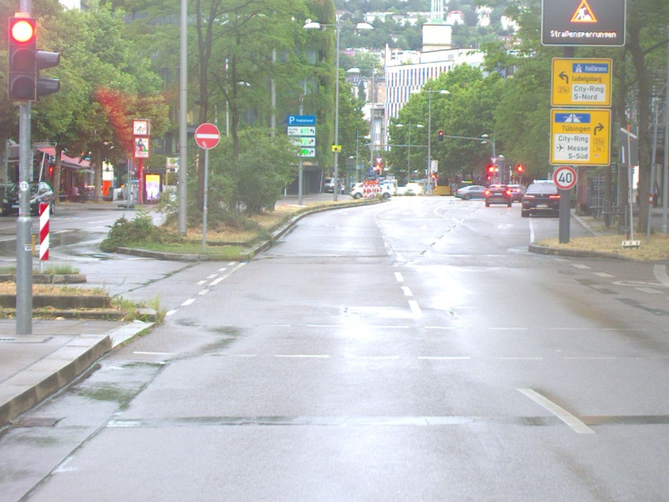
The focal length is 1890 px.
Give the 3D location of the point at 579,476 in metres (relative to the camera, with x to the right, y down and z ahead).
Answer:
(1.38, 1.26, 10.59)

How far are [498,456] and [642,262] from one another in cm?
2966

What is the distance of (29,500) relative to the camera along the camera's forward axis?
9794 mm

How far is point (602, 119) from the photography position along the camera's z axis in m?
47.3

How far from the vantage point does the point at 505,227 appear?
47688 millimetres

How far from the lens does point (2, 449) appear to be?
40.0 feet

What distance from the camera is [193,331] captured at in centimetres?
2114

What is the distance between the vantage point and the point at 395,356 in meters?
18.3

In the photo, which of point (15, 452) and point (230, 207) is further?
point (230, 207)

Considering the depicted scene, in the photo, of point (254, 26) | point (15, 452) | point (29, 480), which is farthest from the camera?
point (254, 26)

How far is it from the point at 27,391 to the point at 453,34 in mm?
34741

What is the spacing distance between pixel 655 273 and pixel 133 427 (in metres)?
24.7

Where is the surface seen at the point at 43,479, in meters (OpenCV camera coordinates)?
(-1.61, 1.25, 10.46)

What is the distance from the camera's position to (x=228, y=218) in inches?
2137

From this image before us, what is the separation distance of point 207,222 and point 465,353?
35.8m

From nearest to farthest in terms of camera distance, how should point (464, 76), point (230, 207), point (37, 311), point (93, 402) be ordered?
1. point (93, 402)
2. point (37, 311)
3. point (464, 76)
4. point (230, 207)

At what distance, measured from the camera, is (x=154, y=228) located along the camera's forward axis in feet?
158

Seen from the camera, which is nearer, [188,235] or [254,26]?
[188,235]

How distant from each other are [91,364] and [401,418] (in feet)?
13.0

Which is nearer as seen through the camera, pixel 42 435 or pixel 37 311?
pixel 42 435

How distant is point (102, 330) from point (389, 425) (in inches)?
327

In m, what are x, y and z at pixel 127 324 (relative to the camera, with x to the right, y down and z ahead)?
(-2.33, 0.83, 21.41)

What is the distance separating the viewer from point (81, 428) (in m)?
12.9
